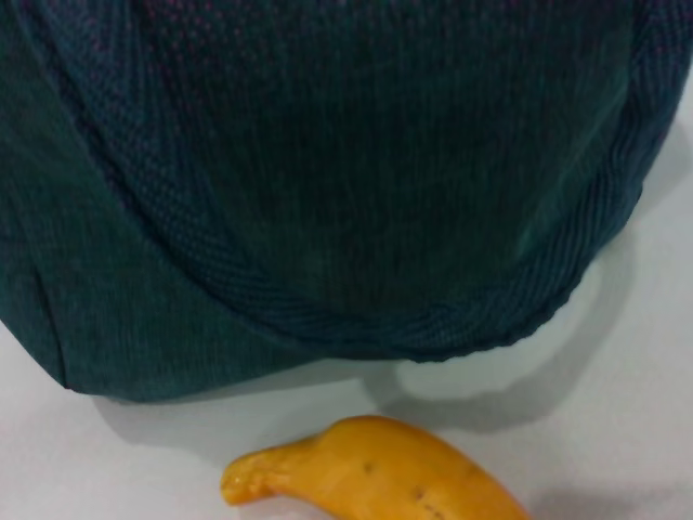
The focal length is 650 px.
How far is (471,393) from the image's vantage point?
334 mm

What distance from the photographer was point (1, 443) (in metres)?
0.364

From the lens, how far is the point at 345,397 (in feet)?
1.130

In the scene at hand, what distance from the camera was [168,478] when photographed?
34.3 cm

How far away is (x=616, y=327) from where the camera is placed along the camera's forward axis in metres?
0.335

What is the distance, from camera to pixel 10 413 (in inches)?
14.66

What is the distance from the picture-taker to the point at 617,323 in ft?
1.100

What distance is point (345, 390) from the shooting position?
1.134ft

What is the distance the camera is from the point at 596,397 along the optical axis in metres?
0.325
